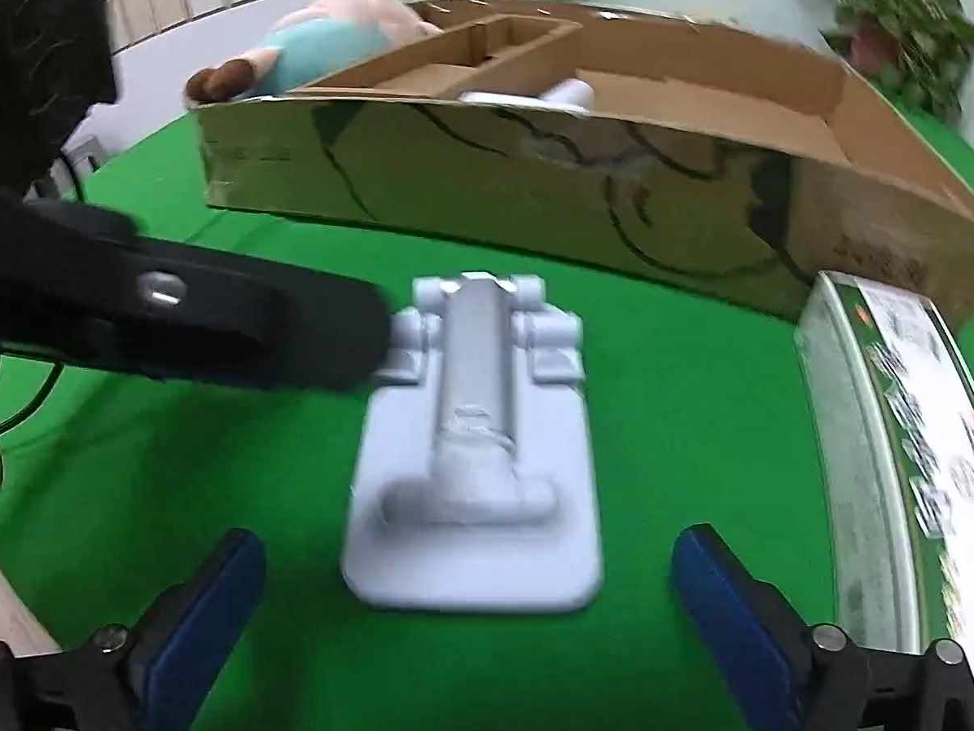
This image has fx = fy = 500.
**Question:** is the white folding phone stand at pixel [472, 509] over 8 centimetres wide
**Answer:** no

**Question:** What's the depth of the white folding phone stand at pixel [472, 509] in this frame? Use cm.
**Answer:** 12 centimetres

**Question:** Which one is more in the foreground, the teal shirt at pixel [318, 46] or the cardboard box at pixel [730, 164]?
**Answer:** the cardboard box

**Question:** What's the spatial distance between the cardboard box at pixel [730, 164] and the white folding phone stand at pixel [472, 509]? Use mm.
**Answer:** 133 millimetres

